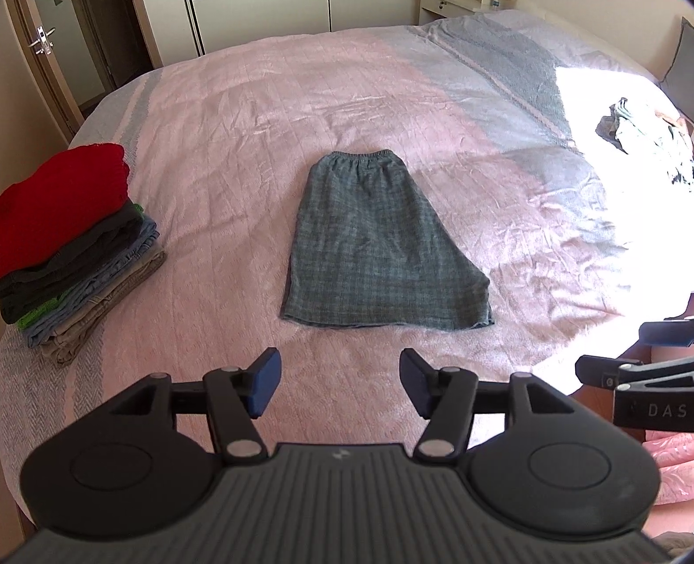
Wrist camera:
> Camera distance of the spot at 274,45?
~979 millimeters.
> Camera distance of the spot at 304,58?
~897 millimeters.
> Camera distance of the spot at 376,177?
~583 millimeters.
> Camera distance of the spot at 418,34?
~1061 millimeters.
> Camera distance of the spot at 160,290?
~459 millimeters.
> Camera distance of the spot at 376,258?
~481 millimeters.
